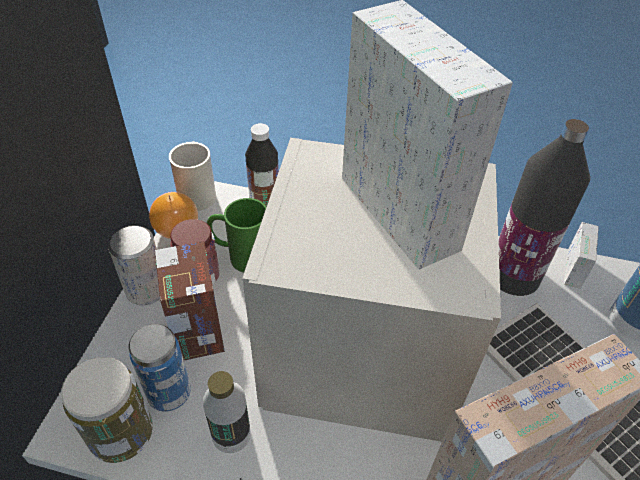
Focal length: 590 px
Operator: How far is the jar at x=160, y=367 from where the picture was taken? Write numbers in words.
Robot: Twenty-nine inches.
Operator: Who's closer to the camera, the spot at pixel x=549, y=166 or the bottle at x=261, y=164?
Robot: The spot at pixel x=549, y=166.
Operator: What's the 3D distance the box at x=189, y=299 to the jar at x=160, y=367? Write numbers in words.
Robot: Four inches.
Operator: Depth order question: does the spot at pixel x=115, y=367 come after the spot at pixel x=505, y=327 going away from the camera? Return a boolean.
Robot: False
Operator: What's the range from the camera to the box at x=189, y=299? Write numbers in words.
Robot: Thirty inches.
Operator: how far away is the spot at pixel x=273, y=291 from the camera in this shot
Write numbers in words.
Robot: Twenty-four inches.
